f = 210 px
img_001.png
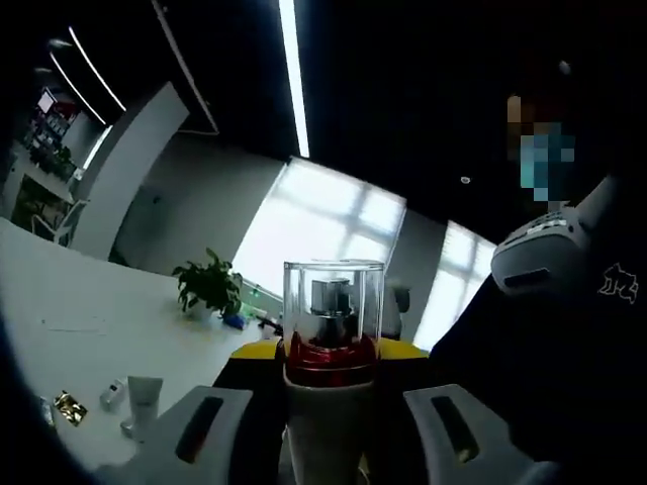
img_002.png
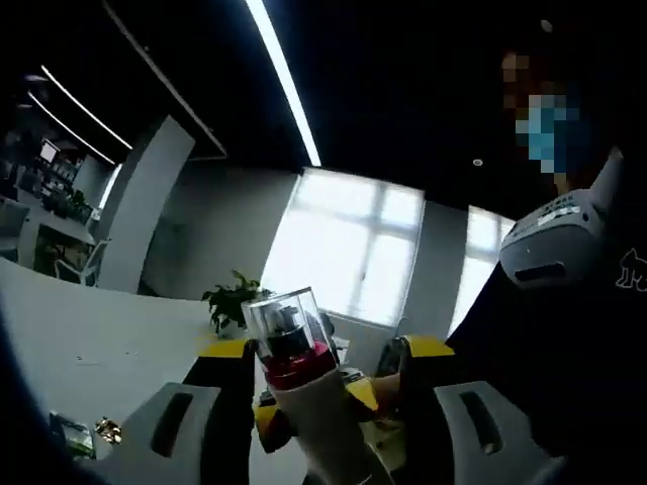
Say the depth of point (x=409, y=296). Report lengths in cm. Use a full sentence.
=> The camera sees point (x=409, y=296) at a depth of 235 cm.
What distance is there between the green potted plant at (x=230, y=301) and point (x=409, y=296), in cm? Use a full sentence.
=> The vector from the green potted plant at (x=230, y=301) to point (x=409, y=296) has a length of 204 cm.
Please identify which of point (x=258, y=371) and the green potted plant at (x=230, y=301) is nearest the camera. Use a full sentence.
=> Depth-wise, of point (x=258, y=371) and the green potted plant at (x=230, y=301), the nearer is point (x=258, y=371).
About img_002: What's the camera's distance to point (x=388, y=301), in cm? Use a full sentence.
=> Seen from the camera, point (x=388, y=301) lies at a depth of 242 cm.
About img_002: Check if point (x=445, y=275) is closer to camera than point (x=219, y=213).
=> yes
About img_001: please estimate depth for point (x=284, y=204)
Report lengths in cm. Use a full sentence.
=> The distance between the lens and point (x=284, y=204) is 276 cm.
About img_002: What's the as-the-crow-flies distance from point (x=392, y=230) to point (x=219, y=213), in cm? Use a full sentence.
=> The distance of point (x=392, y=230) from point (x=219, y=213) is about 250 cm.
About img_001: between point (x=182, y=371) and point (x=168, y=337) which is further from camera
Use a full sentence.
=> From the camera's viewpoint, the farther of point (x=182, y=371) and point (x=168, y=337) is point (x=168, y=337).
